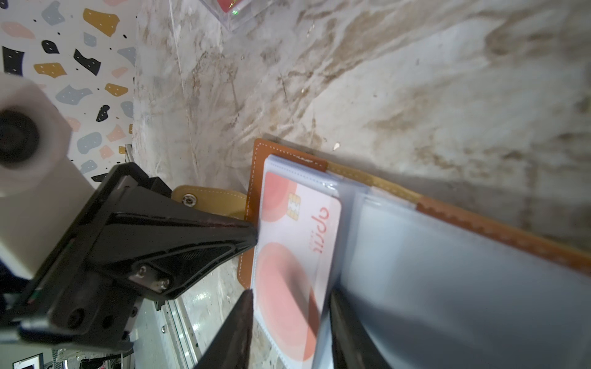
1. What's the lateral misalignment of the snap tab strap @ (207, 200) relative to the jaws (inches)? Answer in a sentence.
The sideways correction needed to align the end effector with the snap tab strap @ (207, 200) is 2.2 inches to the left.
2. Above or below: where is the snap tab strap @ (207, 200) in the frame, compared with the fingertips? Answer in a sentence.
The snap tab strap @ (207, 200) appears above the fingertips in the frame.
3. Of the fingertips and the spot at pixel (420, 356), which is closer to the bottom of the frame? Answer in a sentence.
The spot at pixel (420, 356) is nearer the bottom of the frame than the fingertips.
